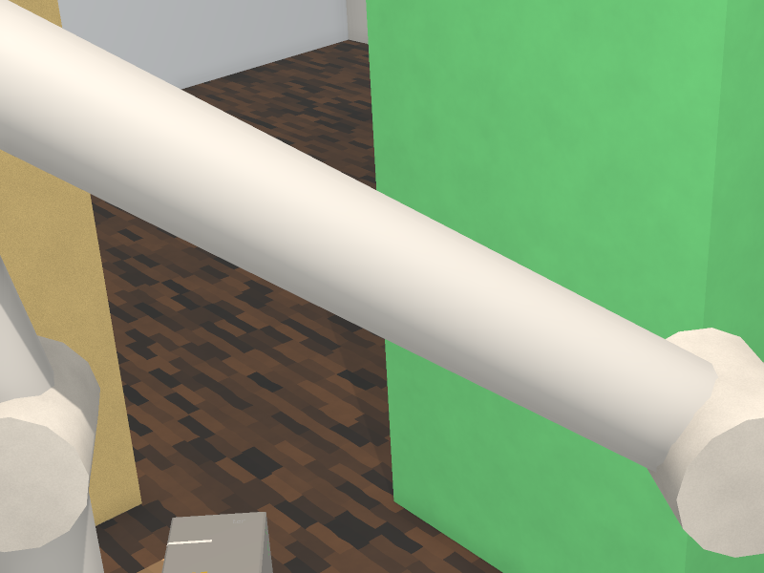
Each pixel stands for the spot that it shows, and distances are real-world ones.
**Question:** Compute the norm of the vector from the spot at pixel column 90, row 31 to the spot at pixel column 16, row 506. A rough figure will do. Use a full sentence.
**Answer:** The straight-line distance between the spot at pixel column 90, row 31 and the spot at pixel column 16, row 506 is 358 cm.

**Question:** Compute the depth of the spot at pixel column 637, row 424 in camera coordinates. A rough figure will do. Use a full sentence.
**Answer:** The distance between the lens and the spot at pixel column 637, row 424 is 52 cm.

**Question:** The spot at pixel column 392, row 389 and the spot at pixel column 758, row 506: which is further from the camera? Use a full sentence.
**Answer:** Ranking the spot at pixel column 392, row 389 and the spot at pixel column 758, row 506 by depth, the farther comes out as the spot at pixel column 392, row 389.

